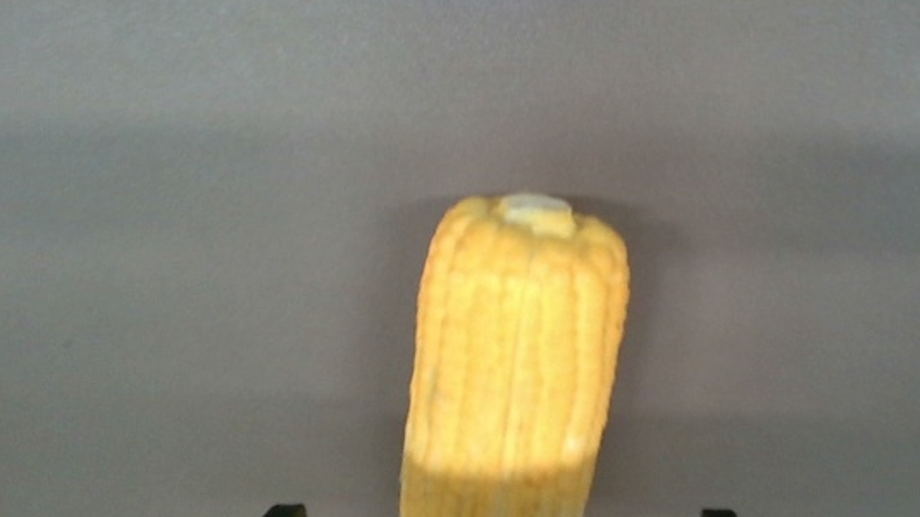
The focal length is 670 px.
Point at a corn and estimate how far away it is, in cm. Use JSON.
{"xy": [524, 286], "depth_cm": 14.3}
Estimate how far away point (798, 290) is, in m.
0.18
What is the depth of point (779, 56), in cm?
16.9
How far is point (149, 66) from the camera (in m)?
0.18
